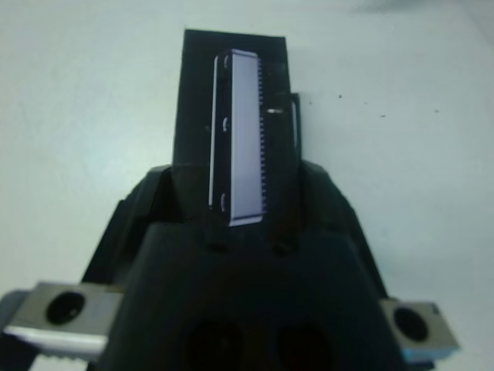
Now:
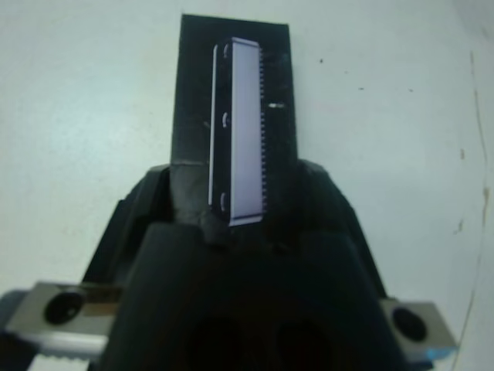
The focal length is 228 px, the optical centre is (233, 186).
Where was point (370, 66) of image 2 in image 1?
[391, 101]
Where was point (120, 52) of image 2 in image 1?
[170, 124]
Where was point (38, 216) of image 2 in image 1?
hidden
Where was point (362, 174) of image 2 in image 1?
[395, 205]
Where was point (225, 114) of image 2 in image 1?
moved
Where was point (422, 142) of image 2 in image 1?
[459, 168]
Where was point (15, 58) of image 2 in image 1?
[95, 137]
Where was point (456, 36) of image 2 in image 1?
[482, 56]
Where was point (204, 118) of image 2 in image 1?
moved
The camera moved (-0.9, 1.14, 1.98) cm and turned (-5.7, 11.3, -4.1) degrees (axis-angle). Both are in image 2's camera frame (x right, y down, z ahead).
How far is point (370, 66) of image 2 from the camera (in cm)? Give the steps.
Match in image 1: (391, 101)
Lens distortion: small
With the camera's turn undone = (391, 101) rotated by (5.7, -11.3, 4.1) degrees = (342, 94)
Disparity in x = 342 - 370 = -28 px
Pixels from centre = 342 - 233 = 109 px
Depth = (focal length * move right - pixels from centre * move ahead) / disparity = (228 * (-0.9) - 109 * 1.98) / (-28) = (-205.2 - 215.82) / (-28) = -421.02 / (-28) = 15.0 cm
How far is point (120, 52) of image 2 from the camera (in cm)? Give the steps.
Match in image 1: (170, 124)
Lens distortion: small
With the camera's turn undone = (170, 124) rotated by (5.7, -11.3, 4.1) degrees = (121, 86)
Disparity in y = 86 - 52 = 34 px
Pixels from centre = 86 - 186 = -100 px
Depth = (focal length * move down - pixels from centre * move ahead) / disparity = (228 * 1.14 - (-100) * 1.98) / 34 = (259.92 - (-198)) / 34 = 457.92 / 34 = 13.5 cm
